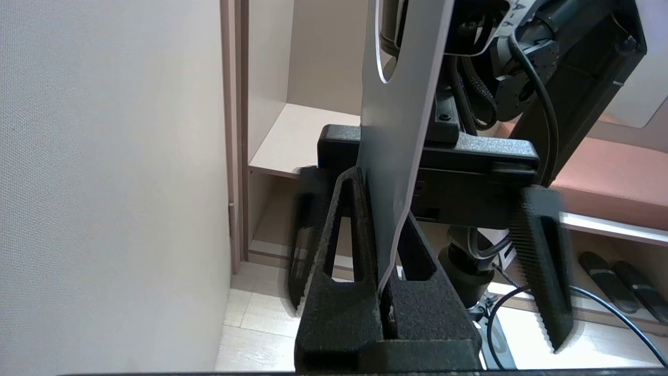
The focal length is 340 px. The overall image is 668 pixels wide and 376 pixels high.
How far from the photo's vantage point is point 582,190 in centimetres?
106.3

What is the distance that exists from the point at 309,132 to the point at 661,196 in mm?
1203

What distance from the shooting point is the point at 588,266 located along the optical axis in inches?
55.11

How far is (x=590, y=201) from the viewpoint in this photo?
1084 millimetres

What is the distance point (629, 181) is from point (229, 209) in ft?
4.37

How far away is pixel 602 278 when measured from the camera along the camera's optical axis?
4.443ft

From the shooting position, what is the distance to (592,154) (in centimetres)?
127.5

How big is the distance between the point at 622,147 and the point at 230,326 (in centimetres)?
168.6

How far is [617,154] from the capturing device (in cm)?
134.4

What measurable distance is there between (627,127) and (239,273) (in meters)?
1.65

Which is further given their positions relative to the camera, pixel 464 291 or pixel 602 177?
pixel 602 177

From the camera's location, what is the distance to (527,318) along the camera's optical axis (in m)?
1.29

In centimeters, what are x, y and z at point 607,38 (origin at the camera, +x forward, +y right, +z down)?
(37.3, 30.5, -16.6)

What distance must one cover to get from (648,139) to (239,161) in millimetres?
1692

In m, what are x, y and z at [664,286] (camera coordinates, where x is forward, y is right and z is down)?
(1.364, 1.344, 0.388)

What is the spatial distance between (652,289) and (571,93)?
1.48 metres

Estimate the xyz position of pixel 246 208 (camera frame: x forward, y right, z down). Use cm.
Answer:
(106.1, -26.1, 5.4)

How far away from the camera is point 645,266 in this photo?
4.607 ft

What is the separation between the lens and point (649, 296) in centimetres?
132.2

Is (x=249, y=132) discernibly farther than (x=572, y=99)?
Yes
